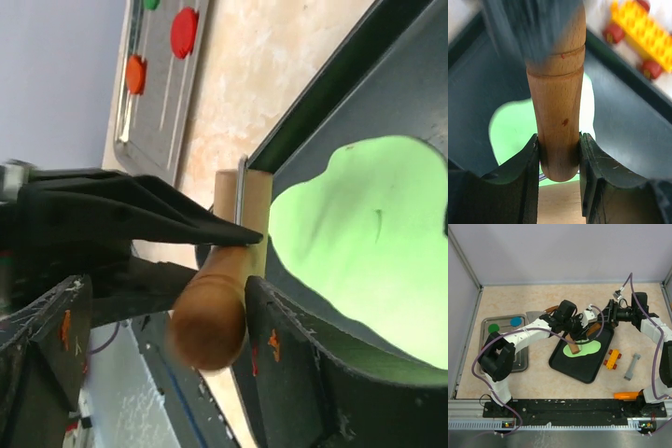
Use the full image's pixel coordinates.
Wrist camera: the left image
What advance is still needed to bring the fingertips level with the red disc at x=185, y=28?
416 mm

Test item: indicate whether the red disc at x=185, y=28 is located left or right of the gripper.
right

